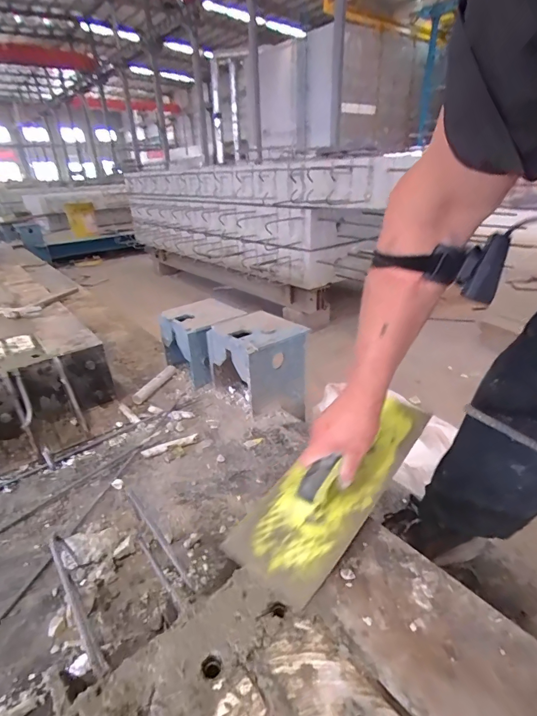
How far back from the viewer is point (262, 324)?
109.0cm

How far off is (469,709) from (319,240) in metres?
1.990

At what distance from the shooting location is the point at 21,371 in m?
0.927

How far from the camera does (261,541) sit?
44.3cm

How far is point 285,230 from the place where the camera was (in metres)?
2.098

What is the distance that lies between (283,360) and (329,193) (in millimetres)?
1014

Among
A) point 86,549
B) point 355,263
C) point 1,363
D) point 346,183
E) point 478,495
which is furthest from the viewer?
point 355,263

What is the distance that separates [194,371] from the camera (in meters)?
1.162

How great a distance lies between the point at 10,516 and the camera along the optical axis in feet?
2.454

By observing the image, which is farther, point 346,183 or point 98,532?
point 346,183

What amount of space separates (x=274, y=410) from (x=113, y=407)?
0.473m

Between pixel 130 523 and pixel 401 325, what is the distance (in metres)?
0.638

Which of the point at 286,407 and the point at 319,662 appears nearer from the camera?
the point at 319,662

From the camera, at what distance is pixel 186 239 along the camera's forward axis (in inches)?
110.03

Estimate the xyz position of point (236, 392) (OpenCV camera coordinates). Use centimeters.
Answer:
(-9.7, 10.5, 113.9)

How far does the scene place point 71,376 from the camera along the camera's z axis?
1.015 metres

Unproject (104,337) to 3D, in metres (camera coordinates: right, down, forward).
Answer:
(-0.714, -0.090, 1.625)

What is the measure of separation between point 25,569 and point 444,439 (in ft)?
3.126

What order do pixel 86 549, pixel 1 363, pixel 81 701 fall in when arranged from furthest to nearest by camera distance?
pixel 1 363
pixel 86 549
pixel 81 701

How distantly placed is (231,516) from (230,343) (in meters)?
0.440

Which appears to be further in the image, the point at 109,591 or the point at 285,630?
the point at 109,591

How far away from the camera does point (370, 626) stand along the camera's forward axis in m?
0.369

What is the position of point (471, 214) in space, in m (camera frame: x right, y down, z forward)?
(0.177, -0.125, 0.334)
